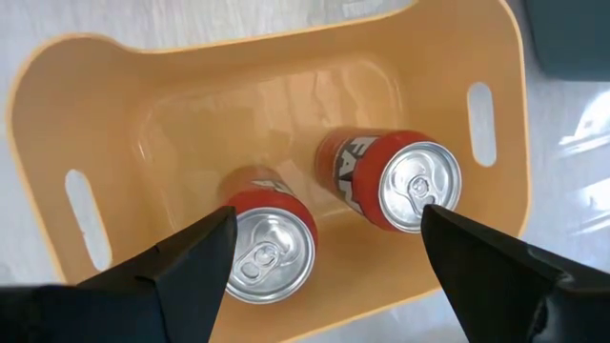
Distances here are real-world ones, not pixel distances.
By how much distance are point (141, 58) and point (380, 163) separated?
0.157 meters

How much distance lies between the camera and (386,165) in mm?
182

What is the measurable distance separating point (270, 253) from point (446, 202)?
11.1 cm

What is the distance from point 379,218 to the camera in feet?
0.619

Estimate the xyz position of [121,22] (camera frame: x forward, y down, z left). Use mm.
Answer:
(248, -122, 148)

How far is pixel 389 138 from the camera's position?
0.634 feet

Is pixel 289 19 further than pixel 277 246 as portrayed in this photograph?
Yes

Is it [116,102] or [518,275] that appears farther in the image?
[116,102]

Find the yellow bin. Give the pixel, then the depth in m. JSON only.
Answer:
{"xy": [95, 124], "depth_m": 0.192}

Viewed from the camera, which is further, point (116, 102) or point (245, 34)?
point (245, 34)

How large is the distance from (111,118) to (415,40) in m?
0.235

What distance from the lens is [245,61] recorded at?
246mm

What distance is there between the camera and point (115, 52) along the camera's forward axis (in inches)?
6.59

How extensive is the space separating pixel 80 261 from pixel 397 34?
0.862ft

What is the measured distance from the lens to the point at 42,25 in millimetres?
237

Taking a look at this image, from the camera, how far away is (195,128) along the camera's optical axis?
26.9 centimetres

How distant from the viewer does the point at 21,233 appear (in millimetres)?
256

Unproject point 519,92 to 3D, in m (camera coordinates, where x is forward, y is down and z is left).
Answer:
(0.199, -0.052, -0.140)
